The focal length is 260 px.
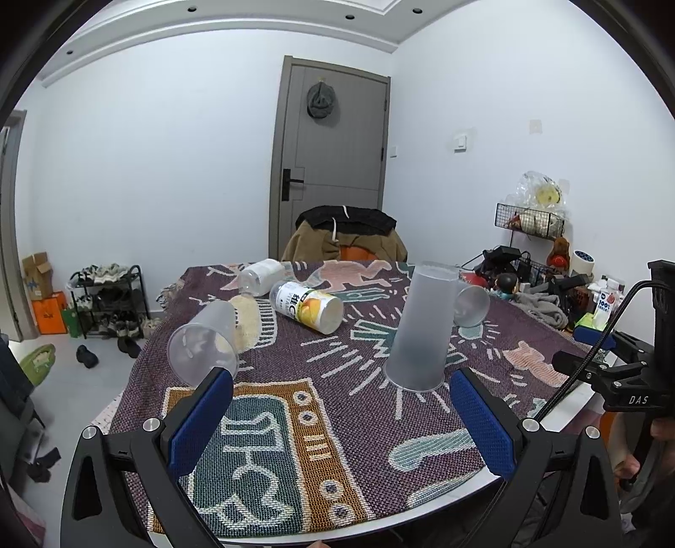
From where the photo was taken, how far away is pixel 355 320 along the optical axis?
48.0cm

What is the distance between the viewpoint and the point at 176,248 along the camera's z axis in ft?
5.240

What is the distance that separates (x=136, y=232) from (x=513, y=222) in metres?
2.252

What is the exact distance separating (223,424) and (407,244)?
169.8cm

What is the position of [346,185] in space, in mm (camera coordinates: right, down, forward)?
(53, -825, 1883)

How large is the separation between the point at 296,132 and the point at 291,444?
1906 millimetres

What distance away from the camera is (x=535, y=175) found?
0.712 meters

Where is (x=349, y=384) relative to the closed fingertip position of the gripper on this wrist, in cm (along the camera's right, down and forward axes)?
(1.2, 8.0, 18.1)

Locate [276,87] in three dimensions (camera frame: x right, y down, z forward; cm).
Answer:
(-45.6, -148.4, 140.0)

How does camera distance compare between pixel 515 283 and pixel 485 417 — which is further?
pixel 515 283

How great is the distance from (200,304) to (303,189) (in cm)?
152.2

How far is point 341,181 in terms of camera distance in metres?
1.857

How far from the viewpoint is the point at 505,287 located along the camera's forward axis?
0.598 meters

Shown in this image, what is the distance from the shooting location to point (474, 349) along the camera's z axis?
1.288 ft

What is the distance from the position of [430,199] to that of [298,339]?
1.393 metres

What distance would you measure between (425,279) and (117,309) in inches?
77.66

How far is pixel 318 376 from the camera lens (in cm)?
32.0

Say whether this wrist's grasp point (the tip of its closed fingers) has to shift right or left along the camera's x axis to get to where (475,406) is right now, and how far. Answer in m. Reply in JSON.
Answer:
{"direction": "right", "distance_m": 0.052}

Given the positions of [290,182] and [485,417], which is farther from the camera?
[290,182]

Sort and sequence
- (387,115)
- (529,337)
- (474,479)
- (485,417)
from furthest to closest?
(387,115), (529,337), (474,479), (485,417)

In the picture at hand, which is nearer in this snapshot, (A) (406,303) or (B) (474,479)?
(B) (474,479)

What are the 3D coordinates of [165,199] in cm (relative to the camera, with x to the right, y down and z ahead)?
(-122.2, -65.8, 143.7)

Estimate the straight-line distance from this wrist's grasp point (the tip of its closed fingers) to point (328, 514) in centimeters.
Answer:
14.2

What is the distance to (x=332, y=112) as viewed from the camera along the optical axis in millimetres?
1605

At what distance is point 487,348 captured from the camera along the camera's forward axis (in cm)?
38.7

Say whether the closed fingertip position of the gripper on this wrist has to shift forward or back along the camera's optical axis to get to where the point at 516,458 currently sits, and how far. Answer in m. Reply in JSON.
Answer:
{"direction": "back", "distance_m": 0.078}

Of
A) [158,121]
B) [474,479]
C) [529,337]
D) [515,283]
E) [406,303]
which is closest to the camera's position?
[474,479]
